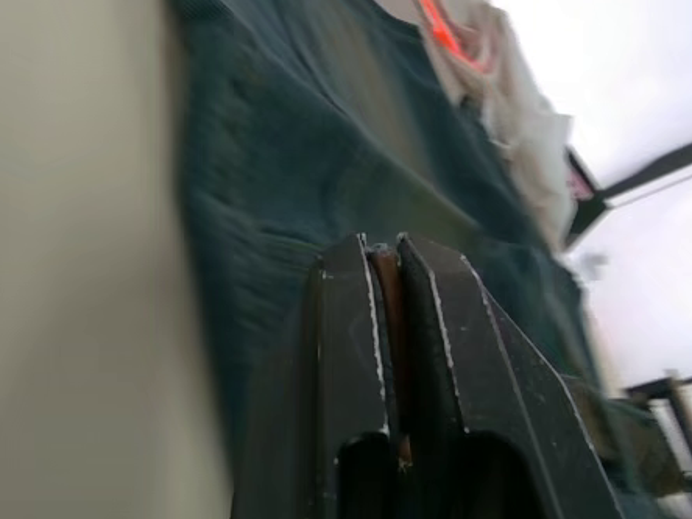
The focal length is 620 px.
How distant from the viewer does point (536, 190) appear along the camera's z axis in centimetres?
64.7

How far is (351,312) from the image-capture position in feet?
0.230

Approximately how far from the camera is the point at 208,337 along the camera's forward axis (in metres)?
0.131

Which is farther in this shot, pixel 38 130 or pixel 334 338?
pixel 38 130

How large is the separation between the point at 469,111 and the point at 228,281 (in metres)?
0.376

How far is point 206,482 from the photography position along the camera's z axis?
11.5 centimetres

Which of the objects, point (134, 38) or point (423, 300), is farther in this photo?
point (134, 38)

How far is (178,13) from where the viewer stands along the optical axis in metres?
0.174

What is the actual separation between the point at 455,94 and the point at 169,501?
1.497ft

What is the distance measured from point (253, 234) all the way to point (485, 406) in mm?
101

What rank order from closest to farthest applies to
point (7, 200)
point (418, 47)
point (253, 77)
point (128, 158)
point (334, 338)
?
1. point (334, 338)
2. point (7, 200)
3. point (128, 158)
4. point (253, 77)
5. point (418, 47)

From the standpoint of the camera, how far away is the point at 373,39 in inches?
13.84

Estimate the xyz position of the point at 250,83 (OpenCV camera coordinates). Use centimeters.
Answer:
(-2.9, -5.4, 18.4)

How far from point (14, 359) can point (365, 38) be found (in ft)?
0.960

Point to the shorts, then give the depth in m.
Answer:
[304, 142], 0.201 m

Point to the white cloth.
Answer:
(497, 78)

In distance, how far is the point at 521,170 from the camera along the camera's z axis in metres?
0.637

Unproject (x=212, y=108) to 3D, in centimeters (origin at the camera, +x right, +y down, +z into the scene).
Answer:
(-3.6, -4.0, 16.1)

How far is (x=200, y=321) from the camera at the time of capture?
0.430 ft
